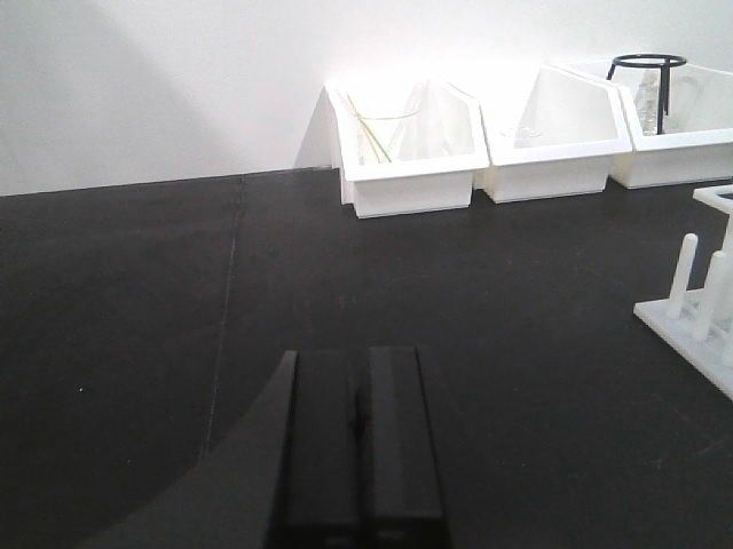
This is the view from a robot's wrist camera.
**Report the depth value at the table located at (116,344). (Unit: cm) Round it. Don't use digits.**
Forty-five centimetres.

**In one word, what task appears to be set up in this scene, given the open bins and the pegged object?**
Sorting

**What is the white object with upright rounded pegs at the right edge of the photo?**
It appears to be a rack with upright pegs, such as a drying rack.

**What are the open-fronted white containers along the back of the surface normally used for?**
They are normally used for storing and organizing items.

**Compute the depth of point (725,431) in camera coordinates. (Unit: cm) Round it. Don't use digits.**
Thirty-three centimetres.

